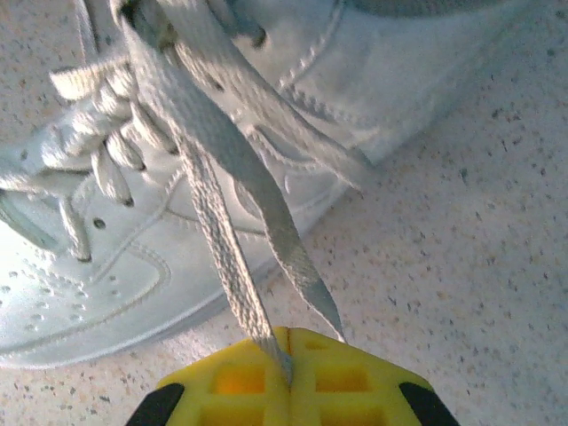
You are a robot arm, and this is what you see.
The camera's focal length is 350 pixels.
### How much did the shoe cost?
Can't tell from the photo.

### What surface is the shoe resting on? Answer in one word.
Floor

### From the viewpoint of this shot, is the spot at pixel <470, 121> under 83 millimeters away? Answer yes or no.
no

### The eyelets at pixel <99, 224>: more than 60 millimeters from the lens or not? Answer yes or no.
yes

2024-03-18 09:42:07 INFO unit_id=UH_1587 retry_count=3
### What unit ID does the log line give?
The unit ID in the log line is UH_1587.

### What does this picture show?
A white lace-up shoe sits on a speckled floor, with its loose laces hanging toward a yellow gripper.

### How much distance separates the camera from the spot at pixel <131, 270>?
about 120 millimeters

